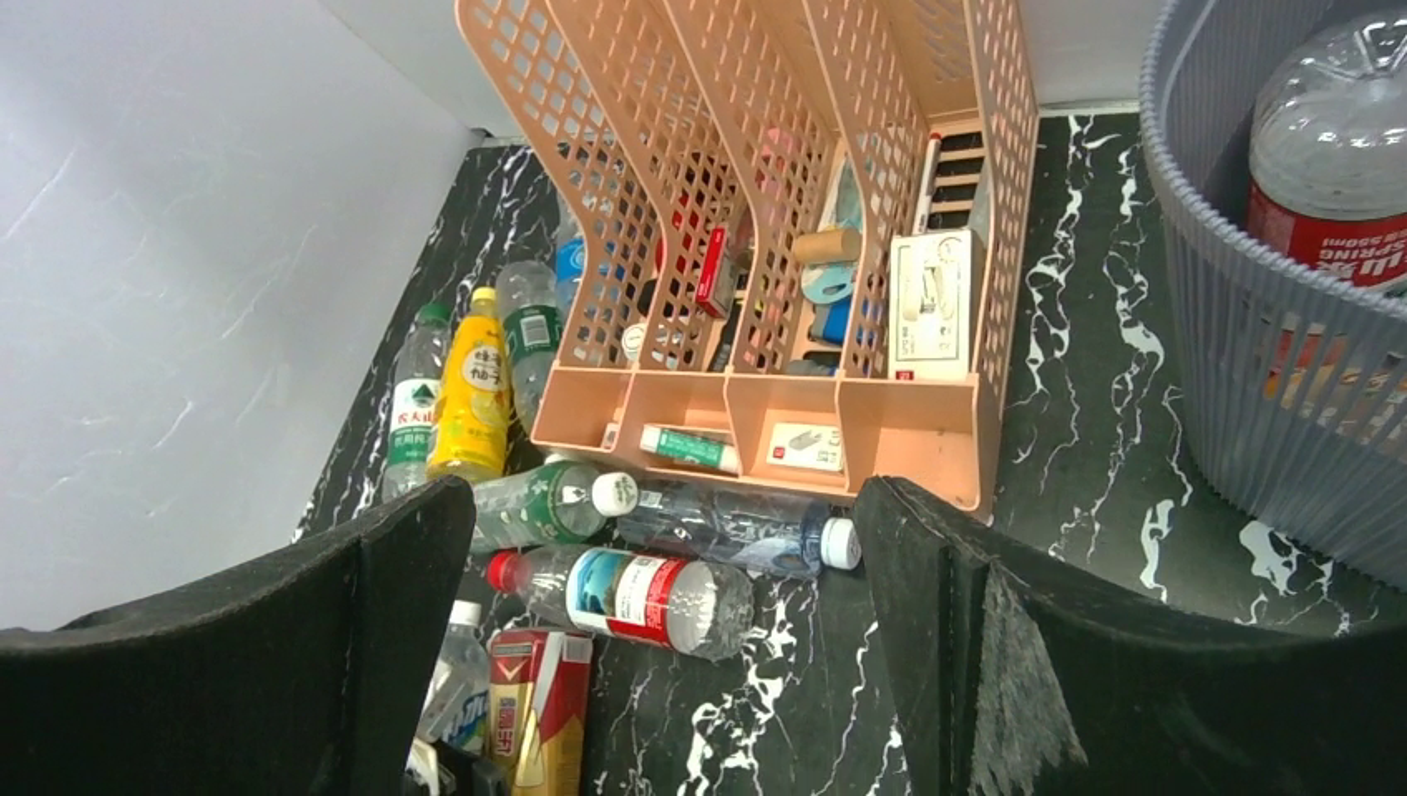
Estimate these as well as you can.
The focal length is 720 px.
Quick check: width of the bottle at pixel [671, 604] in cm? Roughly is fine.
About 6 centimetres.
If I'm looking through this camera, how far away is the red label at pixel [1356, 249] in cm? Roughly is fine.
About 26 centimetres.
